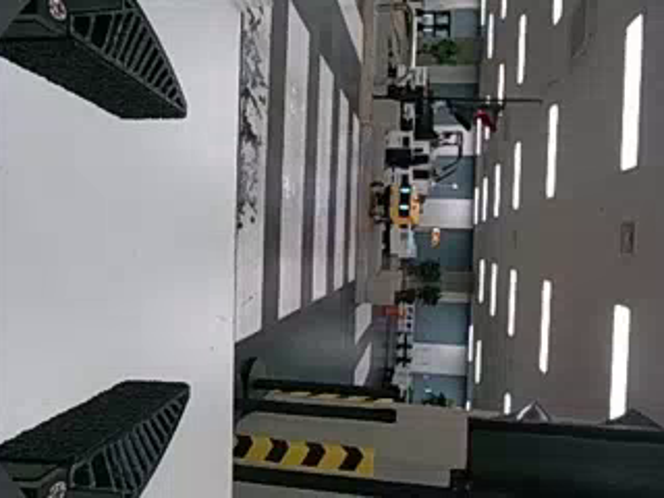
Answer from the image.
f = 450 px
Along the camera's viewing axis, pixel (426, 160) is 944 cm out.
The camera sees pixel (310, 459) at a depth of 221 cm.
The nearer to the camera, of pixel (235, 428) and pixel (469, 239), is pixel (235, 428).
